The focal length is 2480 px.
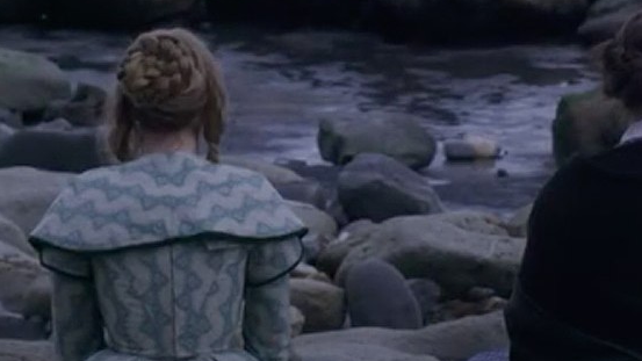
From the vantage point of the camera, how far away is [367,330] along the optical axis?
26.8 feet

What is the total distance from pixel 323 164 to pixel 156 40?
7.34 meters

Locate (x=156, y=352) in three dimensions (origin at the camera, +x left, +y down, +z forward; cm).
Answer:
(37, 38, 555)

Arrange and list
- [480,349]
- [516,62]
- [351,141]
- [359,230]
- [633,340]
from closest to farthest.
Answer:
[633,340], [480,349], [359,230], [351,141], [516,62]

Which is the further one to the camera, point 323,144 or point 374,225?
point 323,144

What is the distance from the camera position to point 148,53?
541 cm

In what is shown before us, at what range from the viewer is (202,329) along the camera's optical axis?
554cm

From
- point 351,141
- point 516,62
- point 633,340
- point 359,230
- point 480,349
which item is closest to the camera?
point 633,340

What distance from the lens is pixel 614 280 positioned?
511 cm

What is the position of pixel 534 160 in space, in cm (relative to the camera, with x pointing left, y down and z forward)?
(-112, -10, 1294)

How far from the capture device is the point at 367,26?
677 inches

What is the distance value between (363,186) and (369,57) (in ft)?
17.2

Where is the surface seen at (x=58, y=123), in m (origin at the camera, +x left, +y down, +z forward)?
(1.38, -0.30, 13.08)

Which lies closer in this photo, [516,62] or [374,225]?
[374,225]

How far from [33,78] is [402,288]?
229 inches

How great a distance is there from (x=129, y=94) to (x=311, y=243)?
480 cm

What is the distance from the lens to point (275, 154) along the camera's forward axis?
42.8 ft

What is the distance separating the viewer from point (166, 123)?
5476 millimetres

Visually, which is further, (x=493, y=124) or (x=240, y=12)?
(x=240, y=12)

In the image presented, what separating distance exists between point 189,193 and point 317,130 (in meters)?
8.14

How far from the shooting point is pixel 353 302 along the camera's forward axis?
8.70m

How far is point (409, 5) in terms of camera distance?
1686 cm

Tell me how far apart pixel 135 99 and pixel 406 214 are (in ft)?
18.8
